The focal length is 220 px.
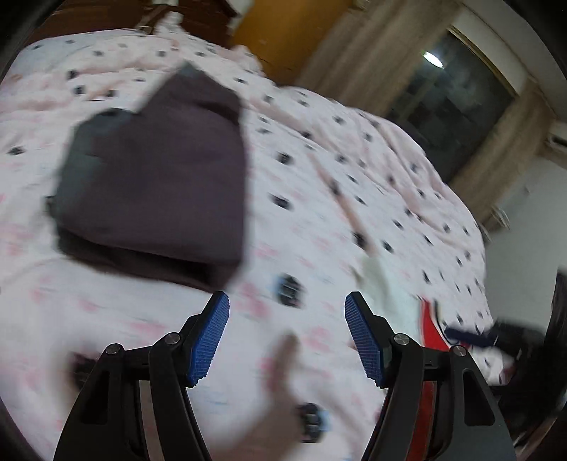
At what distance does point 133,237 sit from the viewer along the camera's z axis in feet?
0.34

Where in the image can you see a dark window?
(450, 106)

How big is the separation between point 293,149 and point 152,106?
1.317ft

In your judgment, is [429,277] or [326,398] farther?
[429,277]

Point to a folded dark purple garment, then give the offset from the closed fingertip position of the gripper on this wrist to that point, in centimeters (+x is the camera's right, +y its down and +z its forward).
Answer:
(159, 184), offset (-8.0, -7.0, -1.0)

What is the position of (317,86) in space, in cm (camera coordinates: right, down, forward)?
(29.7, -134.5, 156.3)

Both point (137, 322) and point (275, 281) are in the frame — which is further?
point (275, 281)

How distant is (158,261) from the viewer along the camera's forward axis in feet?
0.42

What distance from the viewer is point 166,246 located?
0.11m

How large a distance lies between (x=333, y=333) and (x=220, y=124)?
0.22 meters

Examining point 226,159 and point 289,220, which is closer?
point 226,159

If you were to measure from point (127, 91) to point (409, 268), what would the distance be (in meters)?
0.66

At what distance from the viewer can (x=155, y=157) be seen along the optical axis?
0.12m

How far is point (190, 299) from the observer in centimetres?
13.8

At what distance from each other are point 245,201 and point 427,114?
2116 millimetres

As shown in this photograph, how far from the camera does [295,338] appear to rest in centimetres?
15.9

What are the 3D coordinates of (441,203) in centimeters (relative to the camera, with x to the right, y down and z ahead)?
(61.2, -13.9, 68.1)

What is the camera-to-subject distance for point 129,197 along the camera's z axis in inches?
4.14

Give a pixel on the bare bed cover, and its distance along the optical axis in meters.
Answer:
[319, 170], 0.462 meters

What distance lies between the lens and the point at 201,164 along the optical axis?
147 millimetres
